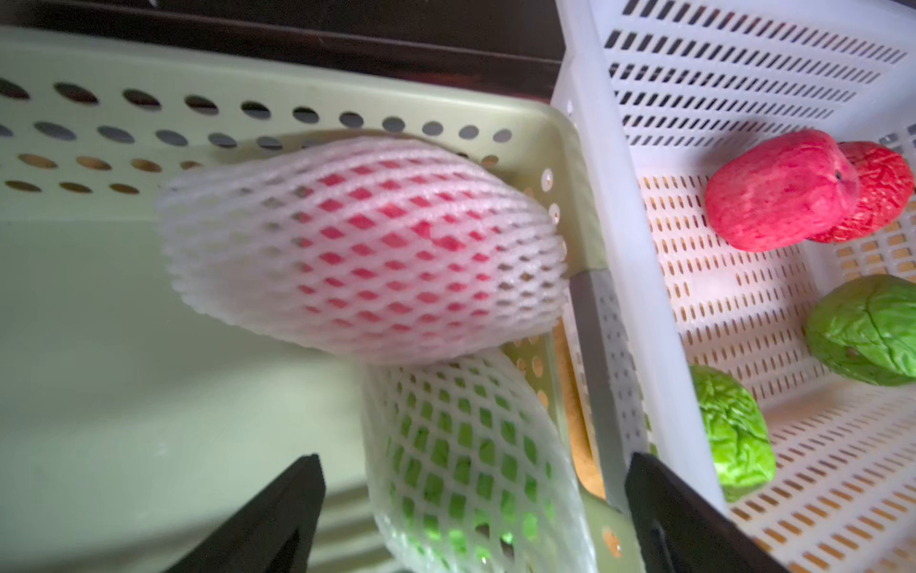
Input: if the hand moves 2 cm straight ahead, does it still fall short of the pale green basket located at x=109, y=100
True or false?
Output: true
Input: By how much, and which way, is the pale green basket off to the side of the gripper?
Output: left: 10.0 cm
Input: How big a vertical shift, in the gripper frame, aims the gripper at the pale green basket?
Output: up: 9.2 cm
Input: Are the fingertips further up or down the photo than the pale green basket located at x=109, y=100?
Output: down
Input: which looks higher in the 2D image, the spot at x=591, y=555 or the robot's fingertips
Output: the robot's fingertips
